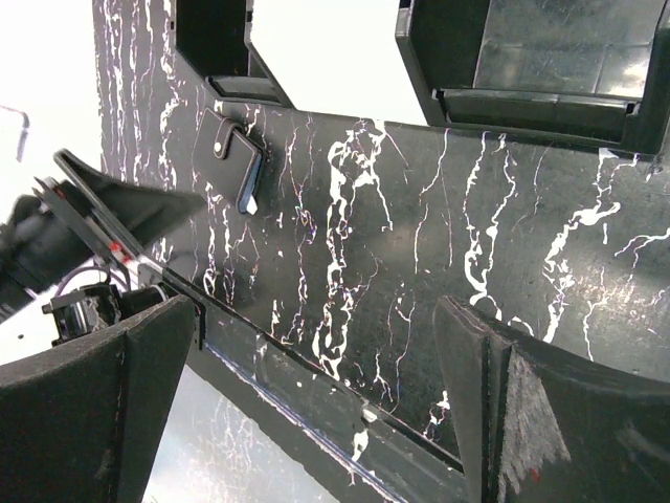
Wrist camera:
how much distance between gripper fingers and the card holder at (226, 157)
A: 10 inches B: 14 inches
B
